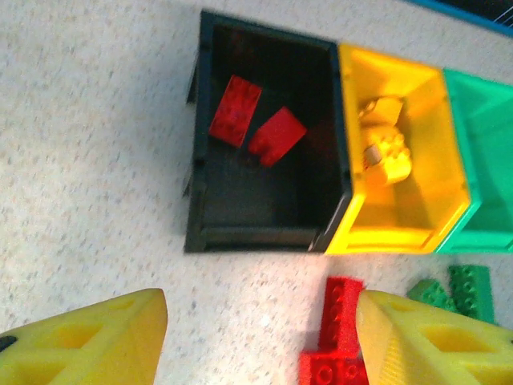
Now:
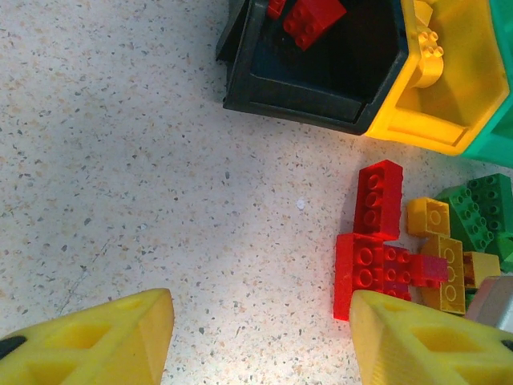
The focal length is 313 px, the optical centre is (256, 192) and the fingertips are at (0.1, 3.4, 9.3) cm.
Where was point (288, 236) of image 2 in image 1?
[252, 355]
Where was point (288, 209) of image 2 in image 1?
[253, 329]
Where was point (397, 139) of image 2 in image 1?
[359, 251]
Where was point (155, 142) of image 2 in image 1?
[127, 284]
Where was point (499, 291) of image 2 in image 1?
out of view
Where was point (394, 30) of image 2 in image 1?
[340, 172]
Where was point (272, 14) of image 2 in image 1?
[235, 144]
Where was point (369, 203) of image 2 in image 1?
[332, 316]
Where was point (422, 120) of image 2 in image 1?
[382, 233]
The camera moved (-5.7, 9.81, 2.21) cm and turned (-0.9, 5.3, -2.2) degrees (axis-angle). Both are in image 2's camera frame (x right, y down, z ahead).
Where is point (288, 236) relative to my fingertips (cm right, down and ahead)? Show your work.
Same point in image 1: (252, 355)
Lens distortion: small
Without the rotation = (252, 355) rotated by (0.9, -5.3, 2.2) degrees = (217, 349)
Parallax in y = 349 − 236 = 113 px
Pixels from centre = 349 − 192 = 157 px
Depth = (focal length × move down − pixels from centre × move ahead) / parallax = (313 × 9.81 − 157 × 2.21) / 113 = (3070.53 − 346.97) / 113 = 2723.56 / 113 = 24.1 cm
Right of the camera = (x − centre x) × depth / focal length = (288 − 256) × 24.1 / 313 = 2.5 cm
Down from the camera = (y − centre y) × depth / focal length = (236 − 192) × 24.1 / 313 = 3.4 cm
From the fingertips = (right, down, depth) − fingertips = (2.5, 3.4, 24.1) − (0.1, 3.4, 9.3) = (2.4, 0.0, 14.8) cm
Between the fingers? no
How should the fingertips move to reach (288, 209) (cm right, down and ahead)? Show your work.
Same point in image 1: (253, 329)
Lens distortion: small
Without the rotation = (253, 329) rotated by (0.9, -5.3, 2.2) degrees = (219, 323)
Parallax in y = 323 − 209 = 114 px
Pixels from centre = 323 − 192 = 131 px
Depth = (focal length × move down − pixels from centre × move ahead) / parallax = (313 × 9.81 − 131 × 2.21) / 114 = (3070.53 − 289.51) / 114 = 2781.02 / 114 = 24.4 cm
Right of the camera = (x − centre x) × depth / focal length = (288 − 256) × 24.4 / 313 = 2.5 cm
Down from the camera = (y − centre y) × depth / focal length = (209 − 192) × 24.4 / 313 = 1.3 cm
From the fingertips = (right, down, depth) − fingertips = (2.5, 1.3, 24.4) − (0.1, 3.4, 9.3) = (2.4, -2.1, 15.1) cm
Between the fingers? no
